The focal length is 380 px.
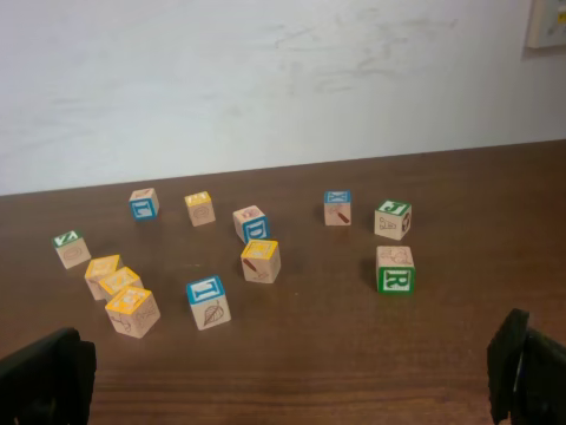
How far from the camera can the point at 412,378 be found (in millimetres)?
272

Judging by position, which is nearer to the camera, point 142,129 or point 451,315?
point 451,315

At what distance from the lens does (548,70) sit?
1.836ft

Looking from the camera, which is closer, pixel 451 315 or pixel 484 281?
pixel 451 315

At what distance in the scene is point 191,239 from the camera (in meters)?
0.465

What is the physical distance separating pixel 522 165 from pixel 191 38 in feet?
1.639

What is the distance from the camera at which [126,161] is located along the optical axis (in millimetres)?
628

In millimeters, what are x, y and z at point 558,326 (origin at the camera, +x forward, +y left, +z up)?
(299, -212, -88)

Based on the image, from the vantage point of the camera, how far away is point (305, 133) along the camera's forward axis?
23.82 inches

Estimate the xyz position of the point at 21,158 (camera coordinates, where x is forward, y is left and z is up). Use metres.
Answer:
(0.625, 0.440, 0.090)

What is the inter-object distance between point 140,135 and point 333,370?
48.1 cm

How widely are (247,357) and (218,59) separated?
1.378ft

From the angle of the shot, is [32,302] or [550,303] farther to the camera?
[32,302]

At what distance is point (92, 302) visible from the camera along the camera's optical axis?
0.380 meters

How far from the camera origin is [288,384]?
278mm

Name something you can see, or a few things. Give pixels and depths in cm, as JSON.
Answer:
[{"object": "blue block", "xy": [204, 295], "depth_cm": 32.6}, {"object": "green block", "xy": [395, 280], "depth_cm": 33.9}]

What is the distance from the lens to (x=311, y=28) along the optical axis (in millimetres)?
530

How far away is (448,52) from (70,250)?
56.5 cm
